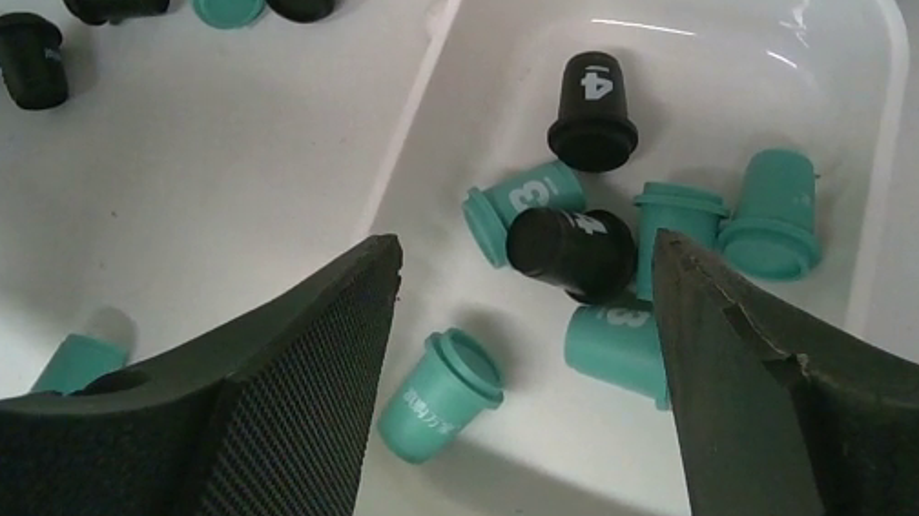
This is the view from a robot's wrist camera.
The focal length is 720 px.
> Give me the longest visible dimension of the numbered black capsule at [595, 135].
4.9 cm.
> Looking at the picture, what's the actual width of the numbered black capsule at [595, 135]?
3.0 cm.
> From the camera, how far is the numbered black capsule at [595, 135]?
28.2 cm.
